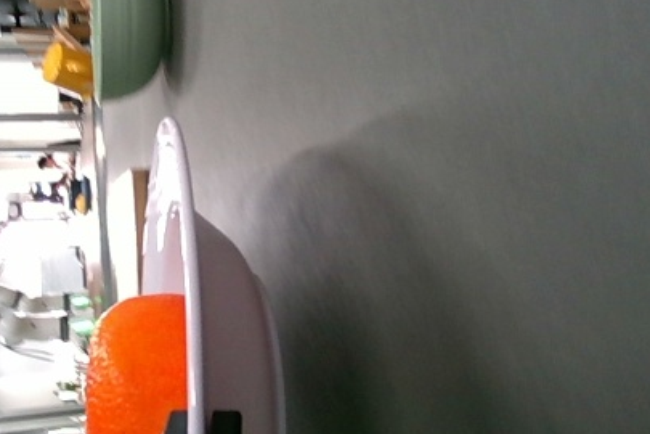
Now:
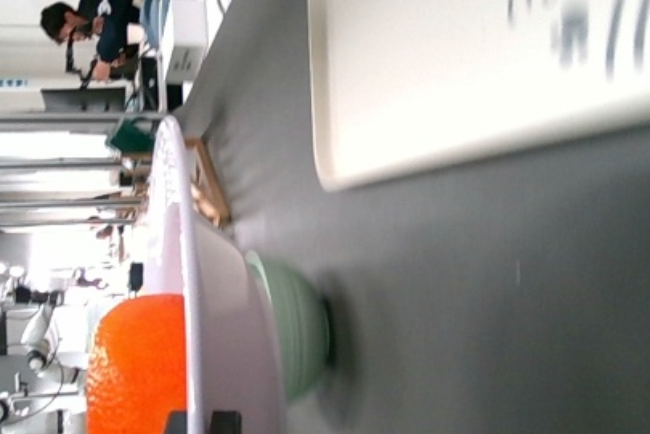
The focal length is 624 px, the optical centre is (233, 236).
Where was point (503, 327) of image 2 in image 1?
out of view
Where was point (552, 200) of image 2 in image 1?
out of view
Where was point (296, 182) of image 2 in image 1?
out of view
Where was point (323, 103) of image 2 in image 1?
out of view
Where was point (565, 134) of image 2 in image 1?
out of view
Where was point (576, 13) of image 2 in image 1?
out of view
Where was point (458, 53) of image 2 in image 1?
out of view
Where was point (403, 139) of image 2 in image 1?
out of view
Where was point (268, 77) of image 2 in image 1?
out of view
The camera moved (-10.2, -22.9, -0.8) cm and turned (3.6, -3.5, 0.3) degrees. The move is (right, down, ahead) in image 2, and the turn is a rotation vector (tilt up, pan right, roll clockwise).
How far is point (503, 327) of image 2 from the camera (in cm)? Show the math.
Match in image 1: out of view, so can't triangulate
Depth ≈ 28.7 cm
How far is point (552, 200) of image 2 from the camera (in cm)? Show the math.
Match in image 1: out of view, so can't triangulate
Depth ≈ 25.1 cm
